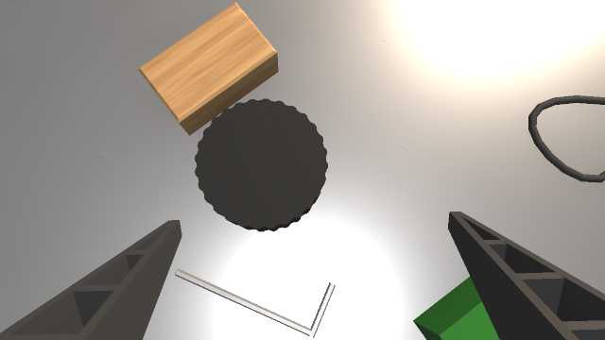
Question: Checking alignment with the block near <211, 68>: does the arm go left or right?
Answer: left

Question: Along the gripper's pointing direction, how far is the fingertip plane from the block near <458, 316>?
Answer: about 3.6 centimeters

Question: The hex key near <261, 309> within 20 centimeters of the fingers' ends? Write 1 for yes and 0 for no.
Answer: 1

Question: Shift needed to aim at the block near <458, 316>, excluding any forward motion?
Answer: 6.2 centimeters to the right; 6.4 centimeters down

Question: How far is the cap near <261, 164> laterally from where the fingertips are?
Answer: 2.2 centimeters to the left

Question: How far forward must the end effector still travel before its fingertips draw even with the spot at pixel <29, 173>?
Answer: about 9.4 centimeters

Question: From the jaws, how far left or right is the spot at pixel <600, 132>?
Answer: 15.8 centimeters to the right

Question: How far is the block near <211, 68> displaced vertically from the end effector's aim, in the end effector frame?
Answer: 2.8 centimeters up

